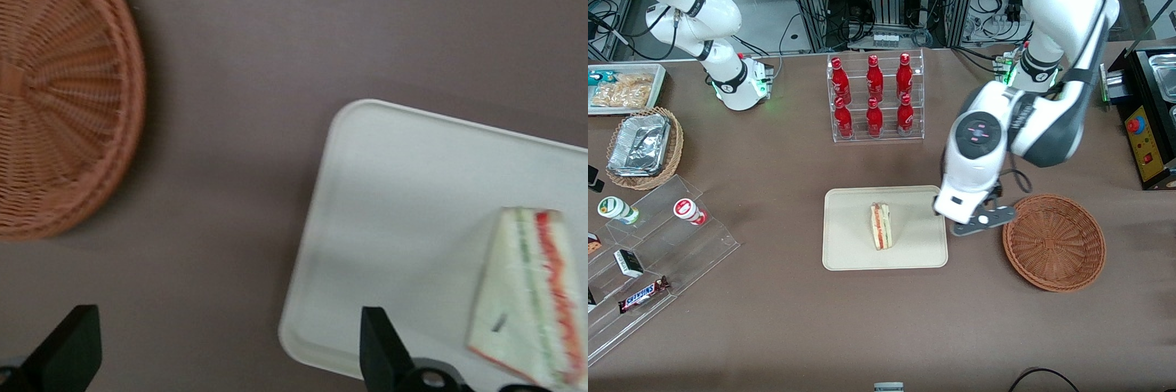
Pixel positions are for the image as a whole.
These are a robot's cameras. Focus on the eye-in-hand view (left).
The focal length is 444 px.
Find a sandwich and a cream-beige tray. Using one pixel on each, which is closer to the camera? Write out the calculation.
Sandwich: at (532, 300), depth: about 34.3 cm
Cream-beige tray: at (400, 199), depth: about 40.6 cm
Depths: 34.3 < 40.6
Closer to the camera: sandwich
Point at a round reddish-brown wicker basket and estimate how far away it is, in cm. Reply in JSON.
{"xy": [6, 73], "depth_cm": 42.2}
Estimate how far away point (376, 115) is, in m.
0.394
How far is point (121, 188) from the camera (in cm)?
44.1
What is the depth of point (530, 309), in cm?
34.0
